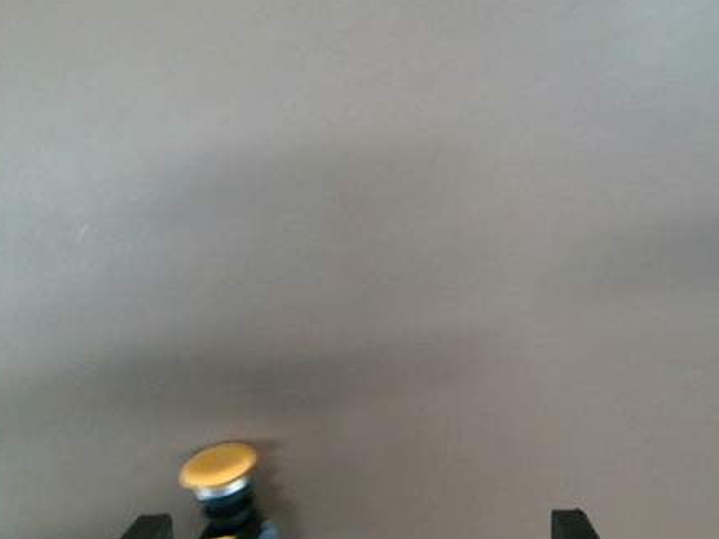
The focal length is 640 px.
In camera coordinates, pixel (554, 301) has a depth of 320 mm.
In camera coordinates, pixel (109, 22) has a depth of 322 mm.
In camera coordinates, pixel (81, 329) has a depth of 369 mm.
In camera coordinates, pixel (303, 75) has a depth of 313 mm.
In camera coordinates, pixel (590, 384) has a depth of 327 mm.
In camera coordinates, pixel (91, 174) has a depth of 344 mm.
